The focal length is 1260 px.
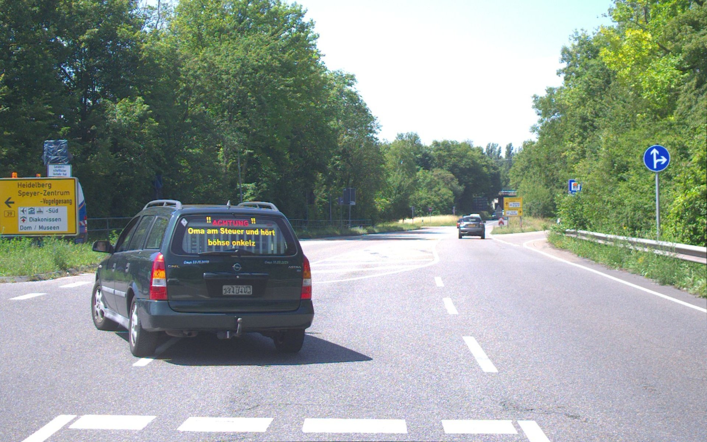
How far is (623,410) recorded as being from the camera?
925cm

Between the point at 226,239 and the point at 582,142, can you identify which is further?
the point at 582,142

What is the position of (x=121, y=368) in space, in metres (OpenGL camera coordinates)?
(-2.07, -1.36, -11.39)

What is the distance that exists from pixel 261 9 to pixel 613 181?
35325 mm

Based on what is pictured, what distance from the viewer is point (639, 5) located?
4121 centimetres

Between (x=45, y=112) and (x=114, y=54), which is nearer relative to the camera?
(x=45, y=112)

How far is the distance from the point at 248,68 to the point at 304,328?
59.5 metres

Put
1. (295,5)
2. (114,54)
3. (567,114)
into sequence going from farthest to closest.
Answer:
1. (295,5)
2. (567,114)
3. (114,54)

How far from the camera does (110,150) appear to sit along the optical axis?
184 ft

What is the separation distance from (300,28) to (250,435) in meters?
69.4

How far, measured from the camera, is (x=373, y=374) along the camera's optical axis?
36.4ft

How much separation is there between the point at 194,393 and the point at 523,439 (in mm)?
2896

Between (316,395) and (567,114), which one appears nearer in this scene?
(316,395)

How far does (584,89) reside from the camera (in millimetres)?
61393

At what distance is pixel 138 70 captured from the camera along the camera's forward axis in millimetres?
61825

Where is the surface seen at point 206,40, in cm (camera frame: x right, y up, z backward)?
(-870, 1053, -7593)

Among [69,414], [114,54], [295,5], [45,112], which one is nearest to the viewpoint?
[69,414]

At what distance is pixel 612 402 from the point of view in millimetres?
9634

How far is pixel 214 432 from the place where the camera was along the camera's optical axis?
8.28 metres

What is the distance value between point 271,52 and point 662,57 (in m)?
32.0

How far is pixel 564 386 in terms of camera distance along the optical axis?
1052cm

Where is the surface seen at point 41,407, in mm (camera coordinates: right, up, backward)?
(-2255, -1378, -9182)

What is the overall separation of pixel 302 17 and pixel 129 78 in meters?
17.2
